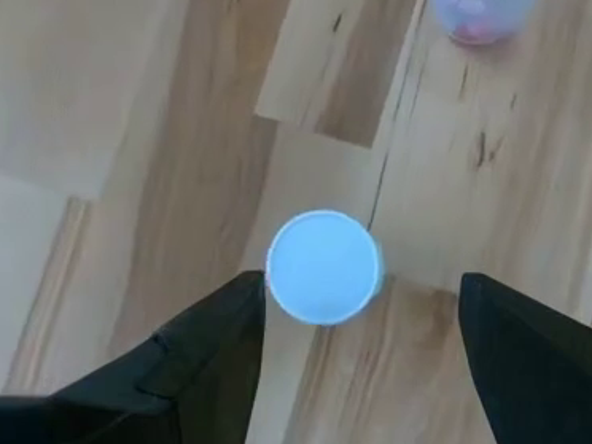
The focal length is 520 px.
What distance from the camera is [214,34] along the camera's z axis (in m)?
0.191

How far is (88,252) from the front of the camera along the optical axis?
0.633ft

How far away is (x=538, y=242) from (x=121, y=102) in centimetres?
15.9

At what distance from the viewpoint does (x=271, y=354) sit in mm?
184

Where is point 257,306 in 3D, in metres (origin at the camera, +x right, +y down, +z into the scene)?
(-0.007, 0.015, 0.094)

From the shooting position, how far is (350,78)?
7.28 inches

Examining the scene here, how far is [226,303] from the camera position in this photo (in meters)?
0.088

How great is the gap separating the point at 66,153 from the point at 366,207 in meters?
0.113

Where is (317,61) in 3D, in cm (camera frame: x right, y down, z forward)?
(0.8, -5.9, 18.7)

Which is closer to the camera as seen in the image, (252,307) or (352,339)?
(252,307)

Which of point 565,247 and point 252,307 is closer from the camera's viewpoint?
point 252,307

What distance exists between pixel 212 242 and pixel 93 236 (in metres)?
0.045

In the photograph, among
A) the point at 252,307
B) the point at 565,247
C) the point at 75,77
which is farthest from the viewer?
the point at 75,77

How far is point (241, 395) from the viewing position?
0.280 ft

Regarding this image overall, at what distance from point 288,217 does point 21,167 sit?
0.103 meters

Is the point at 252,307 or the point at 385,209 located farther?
the point at 385,209

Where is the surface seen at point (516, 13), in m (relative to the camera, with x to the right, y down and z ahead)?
(0.071, -0.067, 0.160)

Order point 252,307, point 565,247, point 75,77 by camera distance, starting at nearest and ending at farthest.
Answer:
point 252,307, point 565,247, point 75,77

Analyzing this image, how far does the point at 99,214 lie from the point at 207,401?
142 mm

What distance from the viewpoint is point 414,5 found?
18.3cm

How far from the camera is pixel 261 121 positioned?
188mm

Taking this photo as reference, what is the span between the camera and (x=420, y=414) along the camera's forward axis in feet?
0.581

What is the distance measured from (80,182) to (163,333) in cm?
13.6
